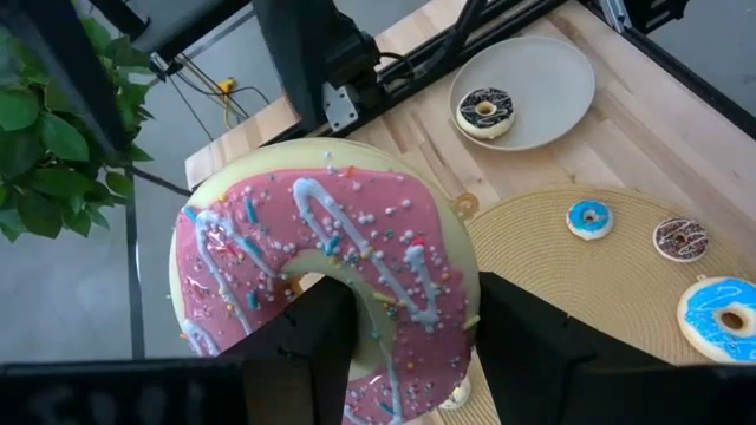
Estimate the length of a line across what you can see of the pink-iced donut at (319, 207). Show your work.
True span ≈ 7.3 cm
Opposite edges: (188, 204), (471, 339)
Span in pixels = √((471 - 188)² + (339 - 204)²) = 314 px
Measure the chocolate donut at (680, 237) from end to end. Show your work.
True span ≈ 4.9 cm
Opposite edges: (680, 217), (680, 261)
Span in pixels = 261 - 217 = 44 px
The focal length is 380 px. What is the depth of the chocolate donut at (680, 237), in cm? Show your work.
Depth = focal length × true span / span in pixels = 380 × 4.9 / 44 = 42.3 cm
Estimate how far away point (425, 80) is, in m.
0.640
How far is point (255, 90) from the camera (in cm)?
225.5
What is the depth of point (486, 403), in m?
0.429
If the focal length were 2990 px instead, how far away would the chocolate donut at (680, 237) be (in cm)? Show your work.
Depth = focal length × true span / span in pixels = 2990 × 4.9 / 44 = 333.0 cm
